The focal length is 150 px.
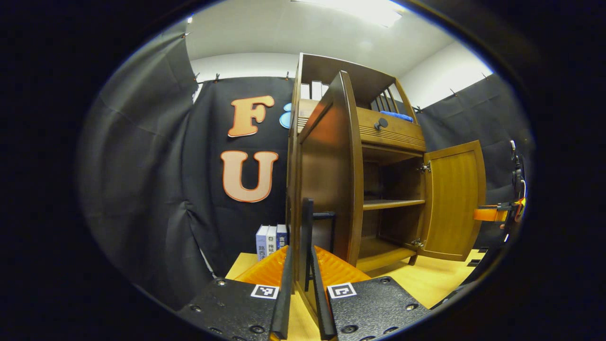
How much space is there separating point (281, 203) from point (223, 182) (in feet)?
1.146

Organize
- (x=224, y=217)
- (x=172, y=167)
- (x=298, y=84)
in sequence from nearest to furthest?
(x=298, y=84)
(x=172, y=167)
(x=224, y=217)

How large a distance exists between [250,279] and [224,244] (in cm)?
88.0

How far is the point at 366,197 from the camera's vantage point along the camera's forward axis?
79.7 cm

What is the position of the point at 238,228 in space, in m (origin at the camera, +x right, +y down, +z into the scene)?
(-0.352, 0.354, 0.746)

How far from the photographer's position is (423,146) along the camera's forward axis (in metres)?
0.470

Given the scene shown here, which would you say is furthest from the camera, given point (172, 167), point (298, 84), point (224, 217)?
point (224, 217)

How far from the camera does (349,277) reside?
73 millimetres

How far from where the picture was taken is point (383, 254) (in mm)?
501

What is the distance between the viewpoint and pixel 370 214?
0.796 meters

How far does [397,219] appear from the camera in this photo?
62.4 centimetres

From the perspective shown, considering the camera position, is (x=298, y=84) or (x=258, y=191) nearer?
(x=298, y=84)

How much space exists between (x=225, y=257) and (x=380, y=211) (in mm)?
1002

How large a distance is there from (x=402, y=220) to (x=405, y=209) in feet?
0.227

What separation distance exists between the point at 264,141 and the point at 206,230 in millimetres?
673

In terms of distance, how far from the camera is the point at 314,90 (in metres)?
0.532

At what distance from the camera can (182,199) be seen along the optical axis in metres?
0.615

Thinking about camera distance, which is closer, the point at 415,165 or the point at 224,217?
the point at 415,165

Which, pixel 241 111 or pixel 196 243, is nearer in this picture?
pixel 196 243

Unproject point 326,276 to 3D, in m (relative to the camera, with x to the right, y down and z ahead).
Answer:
(0.017, 0.078, 0.077)

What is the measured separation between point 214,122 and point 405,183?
1120 millimetres

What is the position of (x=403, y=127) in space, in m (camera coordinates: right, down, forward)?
(0.400, -0.202, 0.473)

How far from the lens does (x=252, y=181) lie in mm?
765
